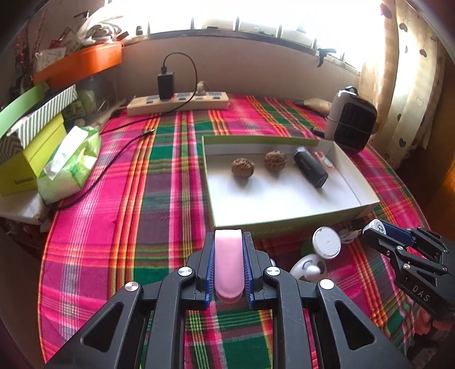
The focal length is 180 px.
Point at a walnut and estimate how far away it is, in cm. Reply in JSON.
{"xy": [242, 168], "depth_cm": 21.8}
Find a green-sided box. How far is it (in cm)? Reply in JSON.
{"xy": [269, 204], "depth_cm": 21.0}
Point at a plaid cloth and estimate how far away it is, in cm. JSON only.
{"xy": [138, 227], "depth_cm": 17.4}
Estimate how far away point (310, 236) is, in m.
0.184
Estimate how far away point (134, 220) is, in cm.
17.9
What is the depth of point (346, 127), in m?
0.290
